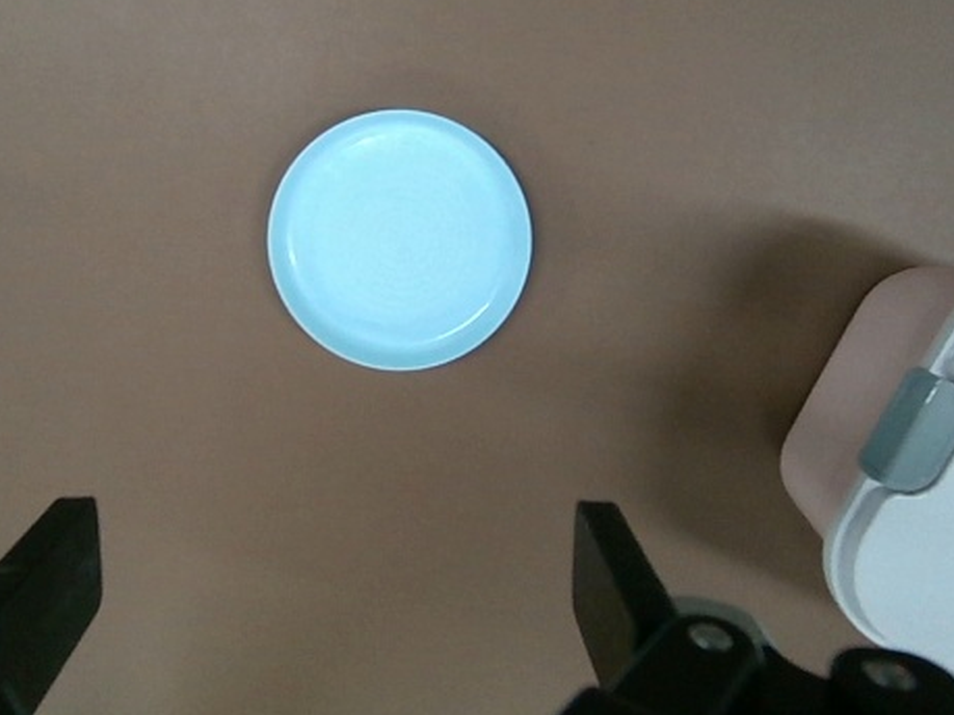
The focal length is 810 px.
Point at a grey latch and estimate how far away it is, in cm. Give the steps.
Position in the image: (928, 418)
Endpoints: (886, 487), (950, 380)
Span in the image = sqrt((950 - 886)^2 + (487 - 380)^2) = 125 px
Actual span: about 6.6 cm
Distance = focal length * actual span / span in the image = 810 * 6.6 / 125 = 42.8 cm
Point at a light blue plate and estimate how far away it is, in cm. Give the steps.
Position in the image: (402, 231)
Endpoints: (269, 240), (531, 240)
Span in the image = 531 - 269 = 262 px
Actual span: about 18.6 cm
Distance = focal length * actual span / span in the image = 810 * 18.6 / 262 = 57.5 cm
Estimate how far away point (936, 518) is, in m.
0.433
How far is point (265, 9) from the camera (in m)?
0.571
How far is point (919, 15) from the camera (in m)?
0.545
